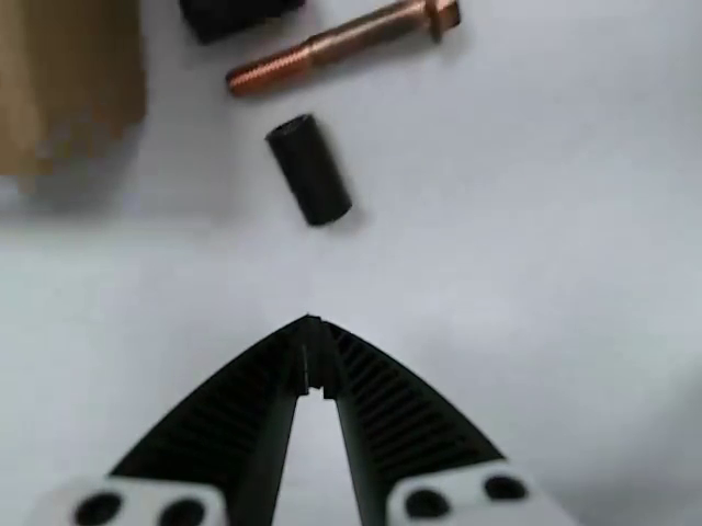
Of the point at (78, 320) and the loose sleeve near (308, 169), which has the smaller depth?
The loose sleeve near (308, 169).
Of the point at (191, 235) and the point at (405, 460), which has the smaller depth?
The point at (405, 460).
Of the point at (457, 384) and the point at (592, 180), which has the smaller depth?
The point at (592, 180).
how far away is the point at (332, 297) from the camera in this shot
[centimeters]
20.0 centimeters.
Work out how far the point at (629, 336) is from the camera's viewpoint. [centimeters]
20.5 centimeters.
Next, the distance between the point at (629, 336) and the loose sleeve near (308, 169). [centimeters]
14.8 centimeters.
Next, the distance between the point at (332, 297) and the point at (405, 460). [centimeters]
11.7 centimeters.
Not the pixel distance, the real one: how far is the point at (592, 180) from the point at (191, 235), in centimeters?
15.0 centimeters.
